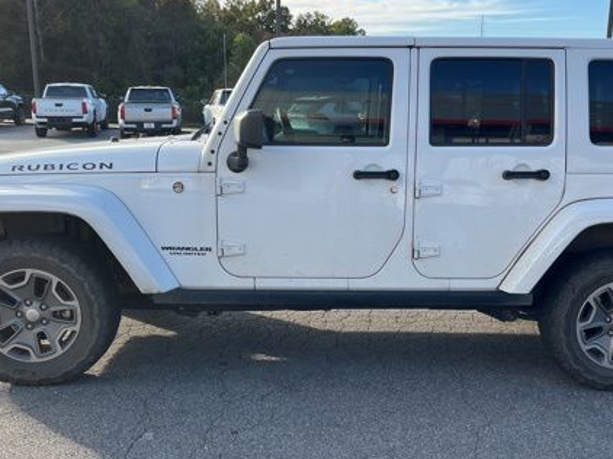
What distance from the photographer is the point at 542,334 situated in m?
4.08

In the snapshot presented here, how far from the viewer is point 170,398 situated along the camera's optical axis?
3.98 meters

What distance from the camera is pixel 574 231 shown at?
3.79 metres

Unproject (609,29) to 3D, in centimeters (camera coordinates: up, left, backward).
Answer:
(546, -826, -1845)

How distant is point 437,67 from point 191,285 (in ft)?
6.22

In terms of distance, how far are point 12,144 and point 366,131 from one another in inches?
786

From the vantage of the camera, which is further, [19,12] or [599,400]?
[19,12]

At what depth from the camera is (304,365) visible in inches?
175

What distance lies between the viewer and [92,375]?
170 inches

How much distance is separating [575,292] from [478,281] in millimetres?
565

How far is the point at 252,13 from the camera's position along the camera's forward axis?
59.1 meters

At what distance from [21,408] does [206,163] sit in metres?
1.67

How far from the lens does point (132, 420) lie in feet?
12.2

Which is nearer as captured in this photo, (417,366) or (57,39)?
(417,366)

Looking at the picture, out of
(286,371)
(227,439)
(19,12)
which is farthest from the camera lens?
(19,12)

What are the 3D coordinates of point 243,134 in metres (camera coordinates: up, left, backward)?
(0.50, 0.33, -3.71)

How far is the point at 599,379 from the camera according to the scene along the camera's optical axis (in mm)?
3942

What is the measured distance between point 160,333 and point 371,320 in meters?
1.58

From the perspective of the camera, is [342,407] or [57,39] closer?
[342,407]

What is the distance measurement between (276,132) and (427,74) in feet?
3.01

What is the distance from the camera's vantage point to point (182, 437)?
139 inches

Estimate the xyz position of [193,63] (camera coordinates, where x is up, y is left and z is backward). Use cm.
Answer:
(1272, 856, -5397)

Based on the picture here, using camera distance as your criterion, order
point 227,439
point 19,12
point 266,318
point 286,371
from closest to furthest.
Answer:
1. point 227,439
2. point 286,371
3. point 266,318
4. point 19,12
